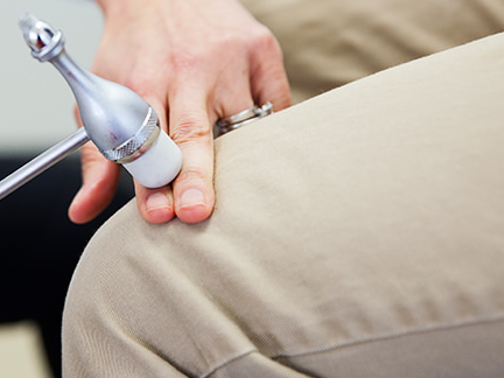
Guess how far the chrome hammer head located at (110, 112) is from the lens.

0.412 metres

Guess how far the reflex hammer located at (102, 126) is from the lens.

0.413 metres

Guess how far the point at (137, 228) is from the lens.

0.434 metres

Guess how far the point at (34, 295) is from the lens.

0.695 metres

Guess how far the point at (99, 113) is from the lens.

0.413 metres

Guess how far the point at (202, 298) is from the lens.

0.402 metres

